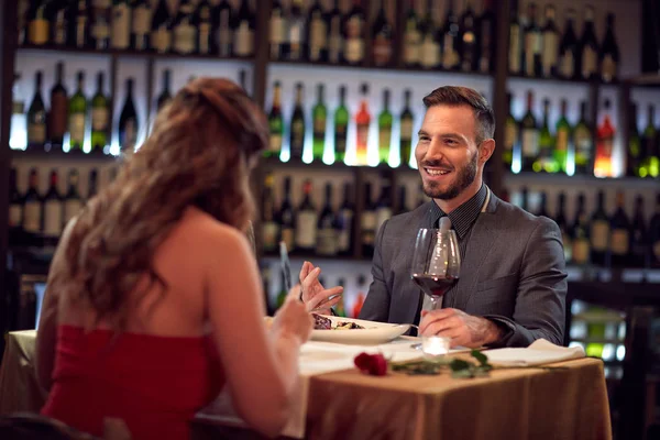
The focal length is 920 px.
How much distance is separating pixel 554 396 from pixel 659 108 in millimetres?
3343

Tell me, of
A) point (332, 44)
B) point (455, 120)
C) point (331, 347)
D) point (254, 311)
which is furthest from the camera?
point (332, 44)

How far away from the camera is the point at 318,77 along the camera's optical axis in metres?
4.31

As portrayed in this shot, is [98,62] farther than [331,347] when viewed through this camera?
Yes

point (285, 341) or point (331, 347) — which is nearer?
point (285, 341)

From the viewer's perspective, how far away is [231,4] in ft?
13.8

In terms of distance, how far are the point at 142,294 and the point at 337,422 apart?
1.24 feet

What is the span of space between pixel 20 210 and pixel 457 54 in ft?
6.78

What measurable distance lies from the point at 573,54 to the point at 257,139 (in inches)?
130

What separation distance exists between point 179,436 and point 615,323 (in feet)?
10.8

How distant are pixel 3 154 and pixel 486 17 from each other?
2245mm

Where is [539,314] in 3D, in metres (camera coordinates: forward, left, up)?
(2.12, -0.49, -0.22)

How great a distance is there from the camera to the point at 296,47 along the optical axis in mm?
4070

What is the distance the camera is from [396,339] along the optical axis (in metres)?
1.93

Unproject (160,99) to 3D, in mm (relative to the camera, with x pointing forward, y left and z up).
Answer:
(4117, 763, 541)

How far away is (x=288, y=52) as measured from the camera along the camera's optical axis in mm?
4074

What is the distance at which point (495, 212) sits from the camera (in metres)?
2.38

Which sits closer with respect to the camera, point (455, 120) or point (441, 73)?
point (455, 120)

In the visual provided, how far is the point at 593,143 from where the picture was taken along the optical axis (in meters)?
4.32

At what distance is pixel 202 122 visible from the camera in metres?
1.34

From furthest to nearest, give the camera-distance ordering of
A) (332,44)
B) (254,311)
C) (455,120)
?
(332,44), (455,120), (254,311)

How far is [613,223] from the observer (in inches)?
177

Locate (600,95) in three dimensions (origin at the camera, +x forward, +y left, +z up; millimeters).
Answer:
(4477, -1318, 609)
